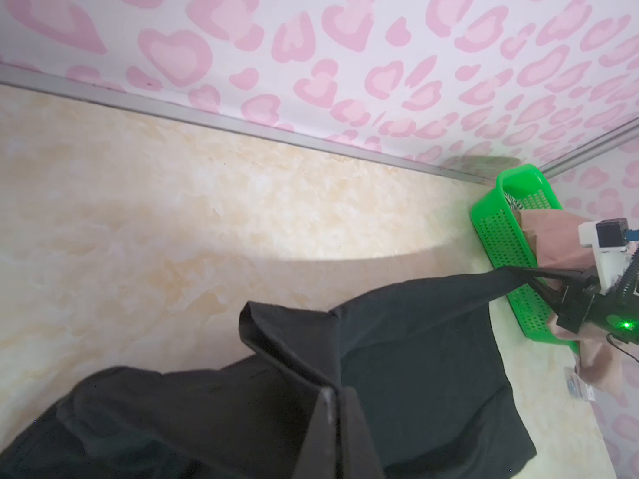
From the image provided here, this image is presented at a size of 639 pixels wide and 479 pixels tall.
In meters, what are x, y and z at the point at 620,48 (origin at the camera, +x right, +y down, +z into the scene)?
(0.471, -0.280, 0.426)

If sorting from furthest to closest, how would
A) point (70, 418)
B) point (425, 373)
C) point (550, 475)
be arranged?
point (550, 475) → point (425, 373) → point (70, 418)

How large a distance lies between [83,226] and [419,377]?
45.3 cm

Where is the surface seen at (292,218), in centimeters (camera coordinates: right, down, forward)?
(-3.7, -2.7, 41.2)

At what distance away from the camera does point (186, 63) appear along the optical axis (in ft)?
1.16

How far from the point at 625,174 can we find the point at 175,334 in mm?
970

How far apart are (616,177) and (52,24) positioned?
3.432 ft

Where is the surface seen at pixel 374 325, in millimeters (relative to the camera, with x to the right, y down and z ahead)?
(76, 111, 399)

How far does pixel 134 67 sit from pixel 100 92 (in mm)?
51

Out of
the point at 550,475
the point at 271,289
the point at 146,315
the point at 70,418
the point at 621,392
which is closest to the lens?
the point at 70,418

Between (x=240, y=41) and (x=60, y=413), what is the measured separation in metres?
0.37

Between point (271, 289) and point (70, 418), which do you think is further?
point (271, 289)

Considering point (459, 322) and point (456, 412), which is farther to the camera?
point (459, 322)

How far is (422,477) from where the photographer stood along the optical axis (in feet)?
1.20

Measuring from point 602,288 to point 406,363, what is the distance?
28.0 centimetres

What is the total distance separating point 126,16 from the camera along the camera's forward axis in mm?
299

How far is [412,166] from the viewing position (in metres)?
0.61

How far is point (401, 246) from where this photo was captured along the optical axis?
1.653ft

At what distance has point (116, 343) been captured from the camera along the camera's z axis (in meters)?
0.28

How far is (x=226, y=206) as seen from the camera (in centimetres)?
37.2

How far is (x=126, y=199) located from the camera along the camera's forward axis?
12.65 inches

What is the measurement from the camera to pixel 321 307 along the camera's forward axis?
39.0 centimetres

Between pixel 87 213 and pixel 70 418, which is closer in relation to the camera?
pixel 70 418
